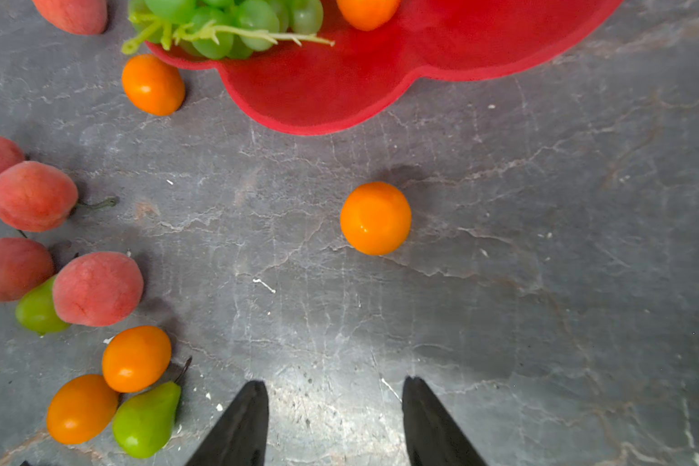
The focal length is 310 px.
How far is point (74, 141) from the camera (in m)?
0.226
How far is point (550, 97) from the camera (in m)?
0.142
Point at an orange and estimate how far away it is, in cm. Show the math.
Position in the image: (375, 219)
Endpoints: (349, 194), (403, 242)
Span in the image = sqrt((403 - 349)^2 + (242 - 194)^2) = 72 px
Physical span: about 3.1 cm
Depth = focal length * physical span / span in the image = 310 * 3.1 / 72 = 13.3 cm
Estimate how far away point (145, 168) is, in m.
0.205
